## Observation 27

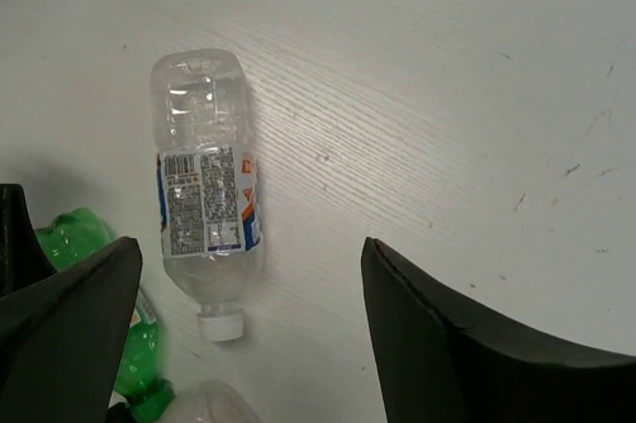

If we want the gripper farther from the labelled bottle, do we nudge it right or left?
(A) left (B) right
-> B
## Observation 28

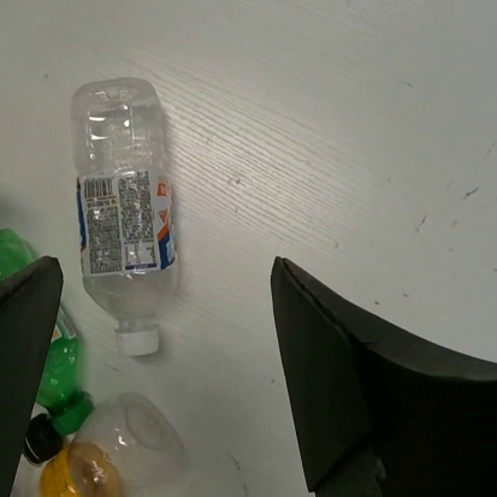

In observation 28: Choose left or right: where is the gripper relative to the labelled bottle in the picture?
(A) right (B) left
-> A
